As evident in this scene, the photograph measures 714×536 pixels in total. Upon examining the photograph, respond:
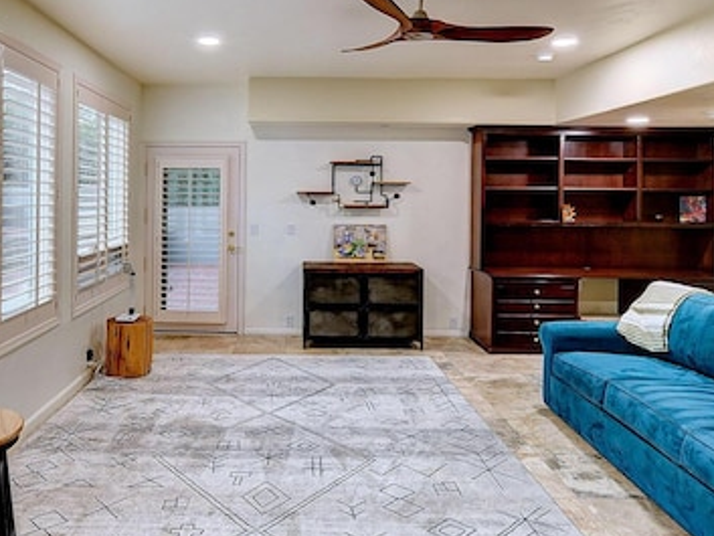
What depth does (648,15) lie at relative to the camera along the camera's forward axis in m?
4.60

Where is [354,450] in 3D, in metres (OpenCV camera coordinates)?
(-0.02, 1.08, 3.96)

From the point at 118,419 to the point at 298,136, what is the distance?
13.4 feet

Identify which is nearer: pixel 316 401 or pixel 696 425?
pixel 696 425

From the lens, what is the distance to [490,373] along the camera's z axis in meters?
6.03

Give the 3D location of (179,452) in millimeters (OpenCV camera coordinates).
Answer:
(-1032, 1065, 3793)

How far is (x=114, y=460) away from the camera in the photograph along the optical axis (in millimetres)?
3623

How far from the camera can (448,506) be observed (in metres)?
3.20

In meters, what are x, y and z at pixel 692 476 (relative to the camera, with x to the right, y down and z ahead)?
(1.40, 0.88, 2.92)

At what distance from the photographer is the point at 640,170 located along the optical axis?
289 inches

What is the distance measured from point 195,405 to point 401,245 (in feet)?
11.6

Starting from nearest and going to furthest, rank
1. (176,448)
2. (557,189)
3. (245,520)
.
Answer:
(245,520)
(176,448)
(557,189)

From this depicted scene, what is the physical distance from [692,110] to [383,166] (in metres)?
2.99

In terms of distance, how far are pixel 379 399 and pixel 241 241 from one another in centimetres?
308

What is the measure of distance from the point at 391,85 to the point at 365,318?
2333mm

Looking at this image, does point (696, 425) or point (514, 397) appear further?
point (514, 397)

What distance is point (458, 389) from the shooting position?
5.45 meters

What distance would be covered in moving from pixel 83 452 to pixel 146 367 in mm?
1828

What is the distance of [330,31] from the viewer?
4.94 metres

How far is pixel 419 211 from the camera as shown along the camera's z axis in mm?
7615

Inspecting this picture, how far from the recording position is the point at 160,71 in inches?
256

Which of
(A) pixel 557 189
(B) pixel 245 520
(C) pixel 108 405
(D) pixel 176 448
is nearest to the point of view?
(B) pixel 245 520

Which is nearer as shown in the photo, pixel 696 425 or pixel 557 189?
pixel 696 425
